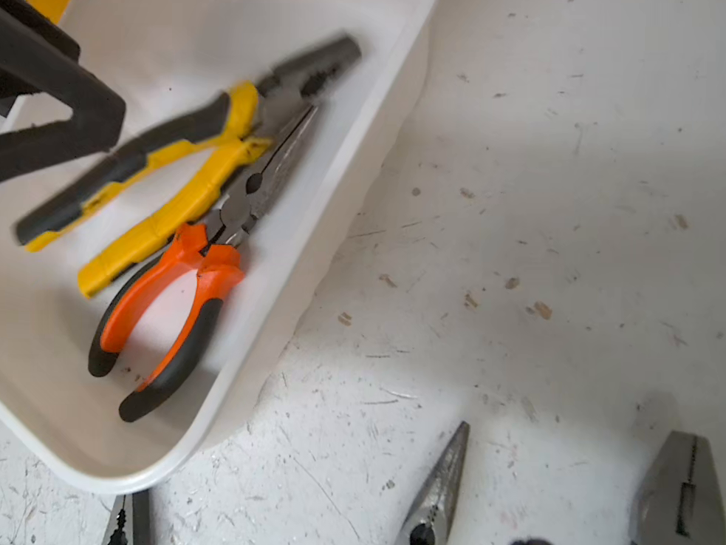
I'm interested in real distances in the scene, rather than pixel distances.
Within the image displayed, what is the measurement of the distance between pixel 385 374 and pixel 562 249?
8.2cm

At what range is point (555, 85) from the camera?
236mm

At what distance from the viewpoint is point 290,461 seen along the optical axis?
212 millimetres

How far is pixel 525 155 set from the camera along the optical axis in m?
0.230

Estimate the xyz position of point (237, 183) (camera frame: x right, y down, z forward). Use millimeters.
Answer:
(-61, -40, 232)

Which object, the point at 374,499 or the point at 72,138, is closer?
the point at 72,138

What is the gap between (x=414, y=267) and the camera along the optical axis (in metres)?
0.225

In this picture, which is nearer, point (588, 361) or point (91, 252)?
point (588, 361)

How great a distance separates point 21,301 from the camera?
222 millimetres

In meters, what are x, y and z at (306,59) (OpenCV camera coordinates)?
(-0.029, -0.093, 0.239)

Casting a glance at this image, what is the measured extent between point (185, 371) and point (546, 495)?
0.495ft

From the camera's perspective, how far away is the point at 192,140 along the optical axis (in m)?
0.201

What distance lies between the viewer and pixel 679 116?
0.739 ft

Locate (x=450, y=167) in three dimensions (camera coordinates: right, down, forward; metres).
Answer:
(0.035, -0.042, 0.234)

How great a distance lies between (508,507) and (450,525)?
0.026m

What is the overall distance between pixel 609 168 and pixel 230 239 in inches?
6.19

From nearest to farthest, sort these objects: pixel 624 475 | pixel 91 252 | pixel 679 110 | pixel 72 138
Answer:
pixel 72 138, pixel 624 475, pixel 679 110, pixel 91 252

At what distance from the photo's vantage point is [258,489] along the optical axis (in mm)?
211

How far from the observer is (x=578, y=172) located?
0.739 feet

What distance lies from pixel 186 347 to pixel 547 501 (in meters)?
0.153

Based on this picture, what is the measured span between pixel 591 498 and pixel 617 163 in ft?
0.389

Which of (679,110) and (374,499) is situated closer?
(374,499)

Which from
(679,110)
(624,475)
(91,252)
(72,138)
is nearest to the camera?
(72,138)
